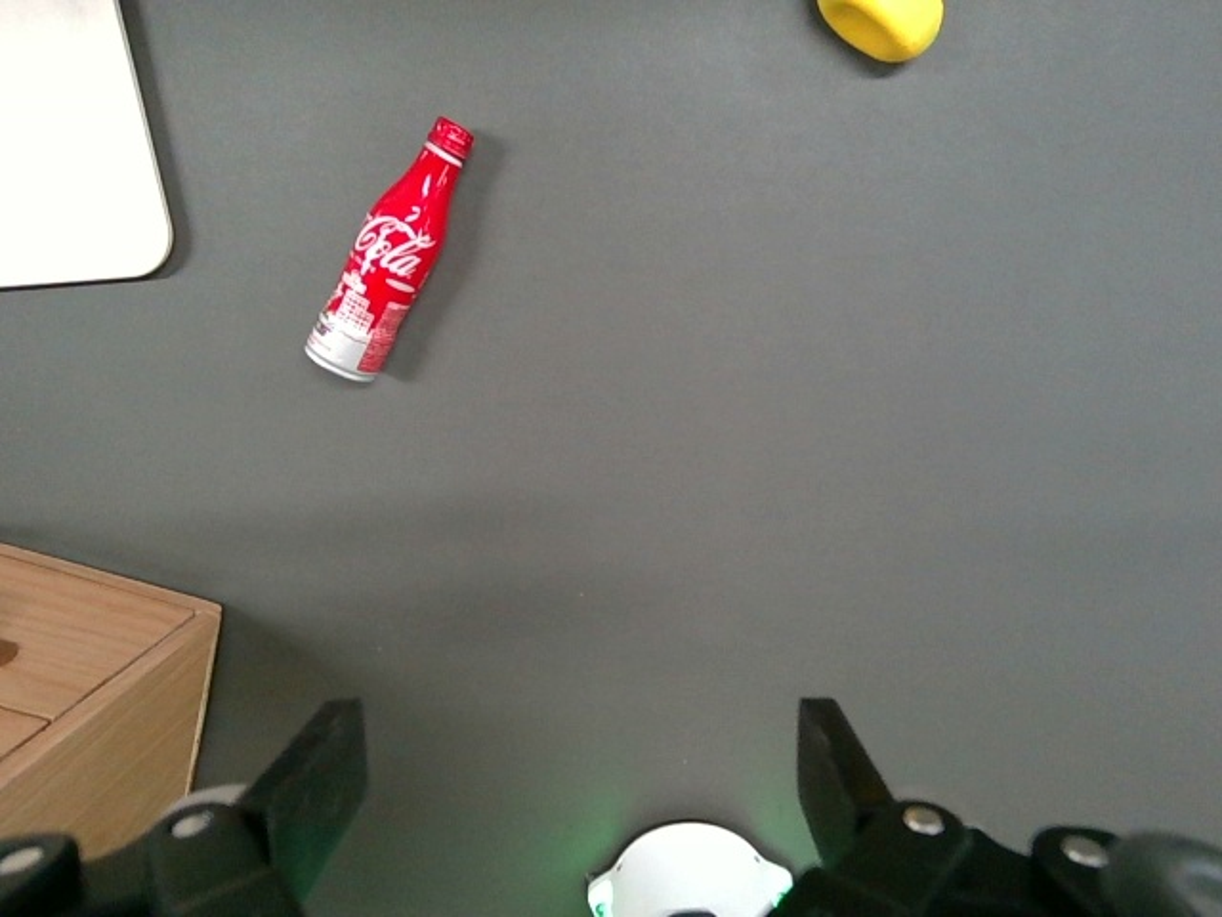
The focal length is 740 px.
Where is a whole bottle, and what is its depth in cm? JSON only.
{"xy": [388, 249], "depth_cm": 48.5}
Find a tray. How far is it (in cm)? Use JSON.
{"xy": [67, 153], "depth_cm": 51.5}
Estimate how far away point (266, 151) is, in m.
0.52
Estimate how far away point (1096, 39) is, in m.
0.49
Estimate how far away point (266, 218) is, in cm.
52.9
